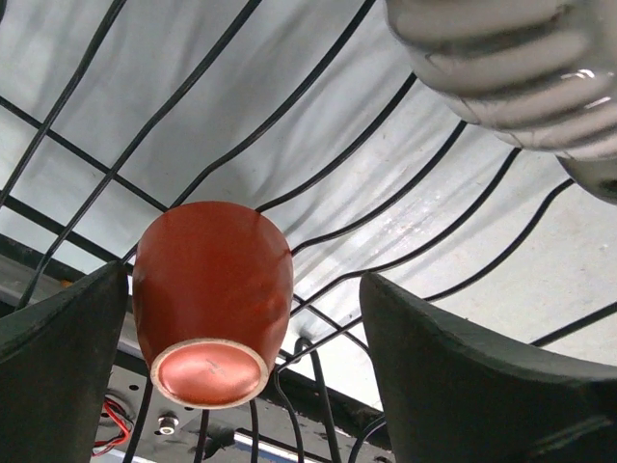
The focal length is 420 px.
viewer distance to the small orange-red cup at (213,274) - 126 mm
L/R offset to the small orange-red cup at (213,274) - 9 mm left
